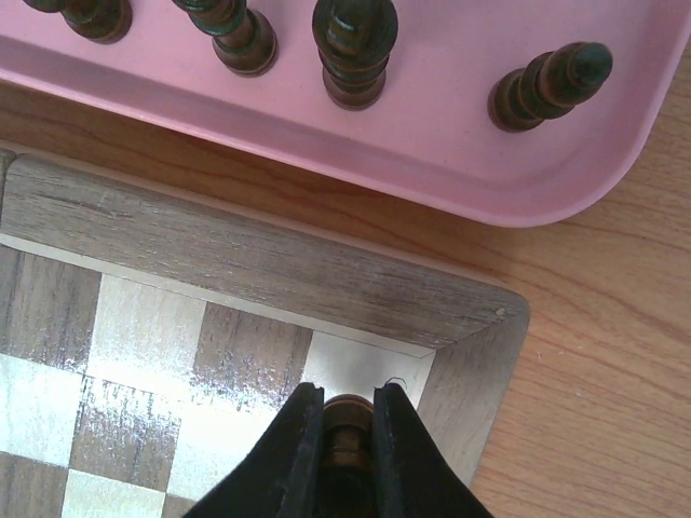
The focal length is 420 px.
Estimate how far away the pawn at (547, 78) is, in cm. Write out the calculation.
Actual size: about 1.4 cm
Edges: (535, 58), (566, 112)
Apparent size = sqrt((566 - 535)^2 + (112 - 58)^2) = 62 px
Depth = focal length * actual size / apparent size = 420 * 1.4 / 62 = 9.5 cm
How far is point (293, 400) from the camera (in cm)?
8.0
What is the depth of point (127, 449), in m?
0.121
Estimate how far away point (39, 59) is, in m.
0.122
